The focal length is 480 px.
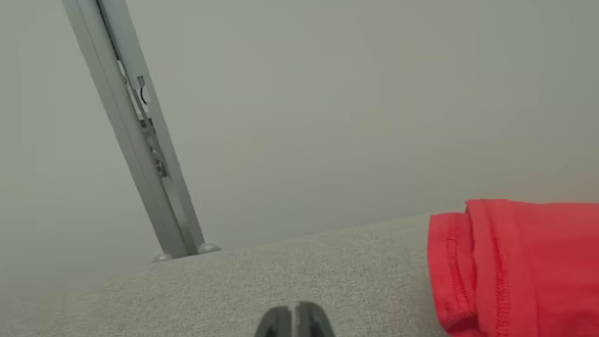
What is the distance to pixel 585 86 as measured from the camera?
672 mm

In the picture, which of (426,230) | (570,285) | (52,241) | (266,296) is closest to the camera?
(570,285)

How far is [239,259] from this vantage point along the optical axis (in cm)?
43.8

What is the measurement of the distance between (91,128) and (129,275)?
1.101ft

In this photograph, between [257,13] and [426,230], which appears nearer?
[426,230]

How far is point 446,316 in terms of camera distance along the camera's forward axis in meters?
0.229

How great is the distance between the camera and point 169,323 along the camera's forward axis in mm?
345

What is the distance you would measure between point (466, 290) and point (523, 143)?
1.724 ft

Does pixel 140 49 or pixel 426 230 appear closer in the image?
pixel 426 230

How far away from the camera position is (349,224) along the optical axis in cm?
75.9

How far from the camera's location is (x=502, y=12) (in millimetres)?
651

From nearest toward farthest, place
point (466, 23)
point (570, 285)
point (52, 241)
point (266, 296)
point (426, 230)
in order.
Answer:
point (570, 285), point (266, 296), point (426, 230), point (466, 23), point (52, 241)

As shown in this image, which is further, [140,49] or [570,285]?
[140,49]

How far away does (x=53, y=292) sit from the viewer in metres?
0.450

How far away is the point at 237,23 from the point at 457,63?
289 mm

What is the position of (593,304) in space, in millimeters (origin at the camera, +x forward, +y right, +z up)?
(204, 128, -58)

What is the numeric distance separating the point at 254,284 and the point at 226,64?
1.276ft

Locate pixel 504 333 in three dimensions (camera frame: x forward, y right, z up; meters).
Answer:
(0.205, 0.090, -0.071)

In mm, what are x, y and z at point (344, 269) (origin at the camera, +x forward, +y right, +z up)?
(379, 35, -79)

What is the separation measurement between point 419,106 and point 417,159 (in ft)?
0.244

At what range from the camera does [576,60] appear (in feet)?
2.174

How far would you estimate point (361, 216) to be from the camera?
0.755 m

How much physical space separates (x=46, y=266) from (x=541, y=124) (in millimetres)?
797
